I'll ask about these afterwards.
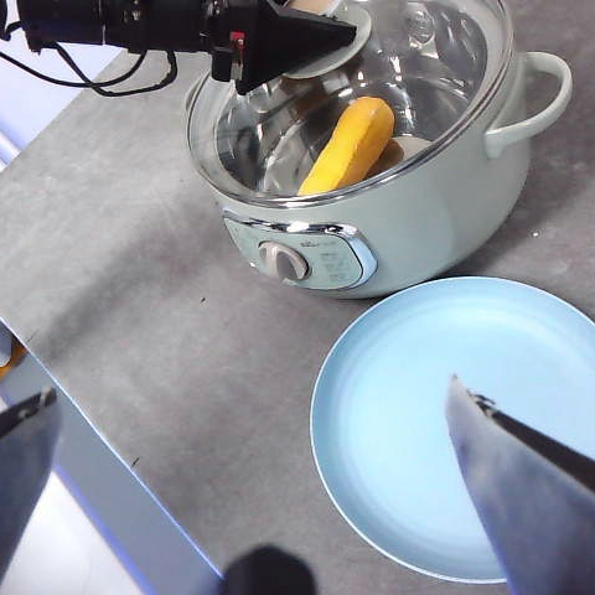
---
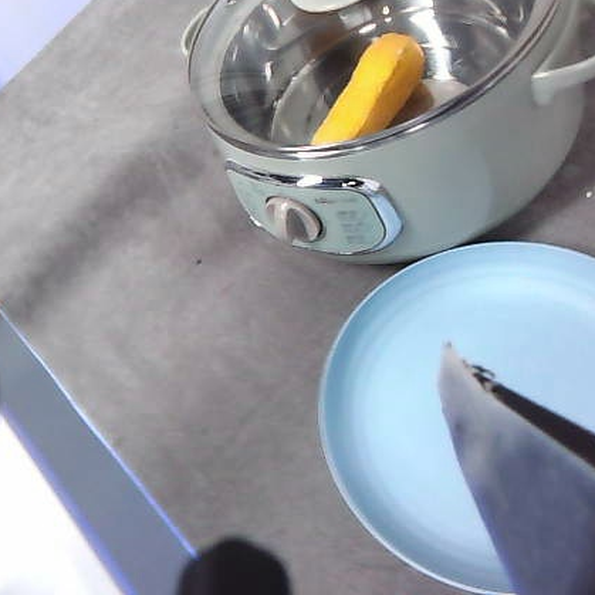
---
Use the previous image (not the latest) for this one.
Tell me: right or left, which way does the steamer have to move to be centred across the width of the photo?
Left.
